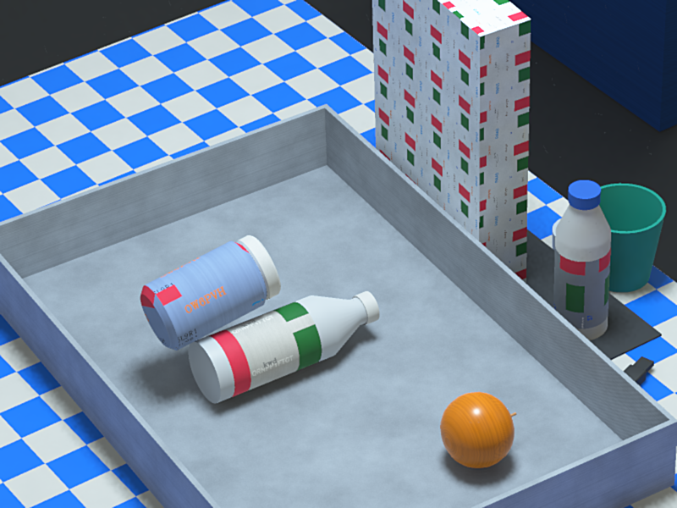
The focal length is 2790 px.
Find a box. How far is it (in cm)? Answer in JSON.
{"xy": [459, 111], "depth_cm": 263.1}
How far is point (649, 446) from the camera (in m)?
2.46
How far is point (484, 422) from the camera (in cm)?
248.7
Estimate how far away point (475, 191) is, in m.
2.66
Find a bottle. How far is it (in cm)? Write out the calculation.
Location: (277, 343)
Edges: (194, 376), (377, 303)
Apparent span = √((377 − 194)² + (376 − 303)²) = 197 px
True span ≈ 18.9 cm
Depth = focal length × true span ÷ apparent span = 2790 × 18.9 ÷ 197 = 267.7 cm
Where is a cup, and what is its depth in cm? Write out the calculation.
Location: (631, 233)
Edges: (629, 183), (642, 287)
Apparent span = √((642 − 629)² + (287 − 183)²) = 105 px
True span ≈ 10.2 cm
Depth = focal length × true span ÷ apparent span = 2790 × 10.2 ÷ 105 = 271.0 cm
